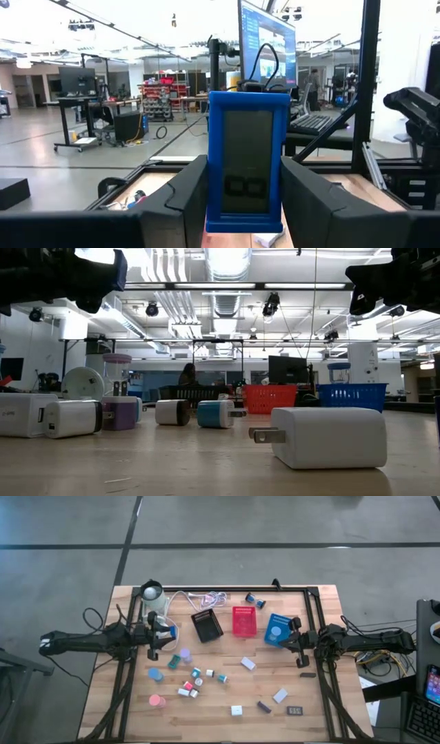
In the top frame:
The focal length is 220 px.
what correction lines the end effector up with the blue block at (248, 163)? horizontal and vertical
Answer in m.
Answer: 0.002 metres right and 0.007 metres up.
What's the camera's distance to the blue block at (248, 163) in m?
Answer: 0.098 metres.
